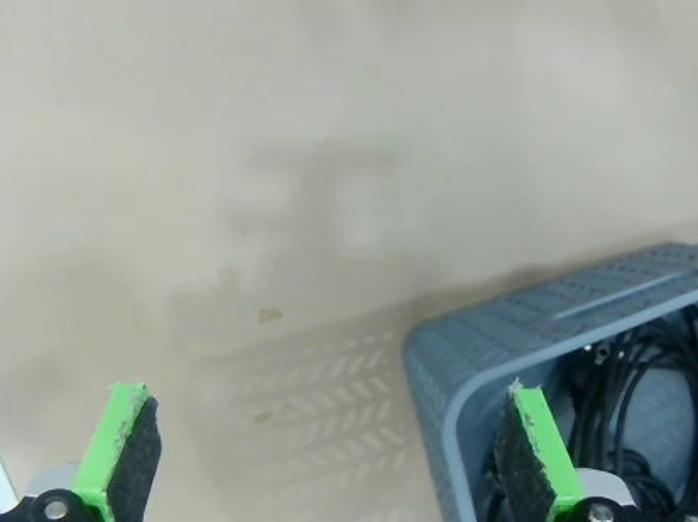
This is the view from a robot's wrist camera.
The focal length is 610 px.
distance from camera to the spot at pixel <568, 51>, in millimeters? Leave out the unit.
337

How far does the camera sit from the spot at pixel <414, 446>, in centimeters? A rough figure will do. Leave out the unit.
35

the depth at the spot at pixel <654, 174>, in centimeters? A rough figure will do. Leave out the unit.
35

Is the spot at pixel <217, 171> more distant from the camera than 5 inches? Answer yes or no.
Yes.

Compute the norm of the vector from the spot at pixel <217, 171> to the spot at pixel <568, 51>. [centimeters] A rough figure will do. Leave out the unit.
22

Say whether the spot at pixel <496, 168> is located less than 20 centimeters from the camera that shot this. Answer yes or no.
No.

